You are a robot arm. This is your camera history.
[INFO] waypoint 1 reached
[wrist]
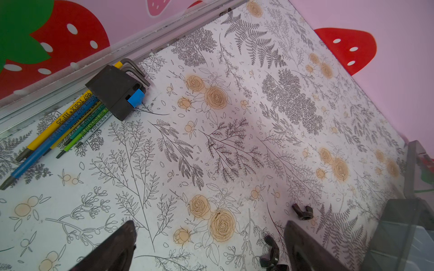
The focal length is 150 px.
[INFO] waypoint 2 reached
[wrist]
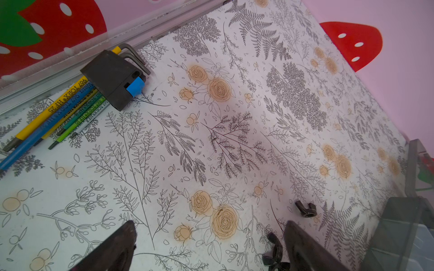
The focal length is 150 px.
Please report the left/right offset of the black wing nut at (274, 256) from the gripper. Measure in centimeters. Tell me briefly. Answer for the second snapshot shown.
I'd say 8.9 centimeters right.
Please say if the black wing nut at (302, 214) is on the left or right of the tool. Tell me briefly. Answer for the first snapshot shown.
That's right.
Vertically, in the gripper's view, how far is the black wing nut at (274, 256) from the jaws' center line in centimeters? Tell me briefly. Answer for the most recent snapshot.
Offset is 13.5 centimeters down.
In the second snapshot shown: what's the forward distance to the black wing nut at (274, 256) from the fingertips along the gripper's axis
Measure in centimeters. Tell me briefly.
Close to 5.8 centimeters.
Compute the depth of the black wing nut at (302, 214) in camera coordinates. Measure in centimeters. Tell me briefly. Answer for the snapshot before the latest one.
Around 23.9 centimeters.
